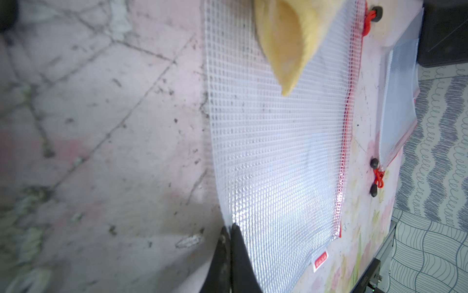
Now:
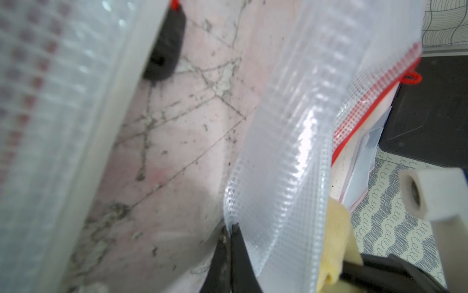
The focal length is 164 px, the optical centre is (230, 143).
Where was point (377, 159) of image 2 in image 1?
[423, 81]
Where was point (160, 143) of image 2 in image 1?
[57, 111]
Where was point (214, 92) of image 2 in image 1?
[109, 38]
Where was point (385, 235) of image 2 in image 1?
[457, 167]
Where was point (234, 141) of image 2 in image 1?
[170, 93]
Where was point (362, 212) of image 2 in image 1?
[418, 149]
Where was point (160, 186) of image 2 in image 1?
[82, 159]
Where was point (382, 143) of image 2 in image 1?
[422, 58]
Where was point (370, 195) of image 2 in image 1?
[424, 126]
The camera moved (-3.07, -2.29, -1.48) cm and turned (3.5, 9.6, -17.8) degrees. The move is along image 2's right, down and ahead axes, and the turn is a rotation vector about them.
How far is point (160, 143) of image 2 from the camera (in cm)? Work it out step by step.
In image 1: (57, 111)
Lens distortion: small
Without the rotation = (57, 111) rotated by (-3.5, -9.6, 17.8) degrees = (14, 50)
Parallax in x = 14 - 160 = -146 px
Pixels from centre = 14 - 230 = -216 px
Depth = (focal length * move right - pixels from centre * move ahead) / parallax = (164 * (-3.07) - (-216) * (-1.48)) / (-146) = (-503.48 - 319.68) / (-146) = -823.16 / (-146) = 5.6 cm
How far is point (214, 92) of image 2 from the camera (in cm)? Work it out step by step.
In image 1: (109, 38)
Lens distortion: small, but non-square pixels can throw off triangulation
Estimated depth: about 6.4 cm
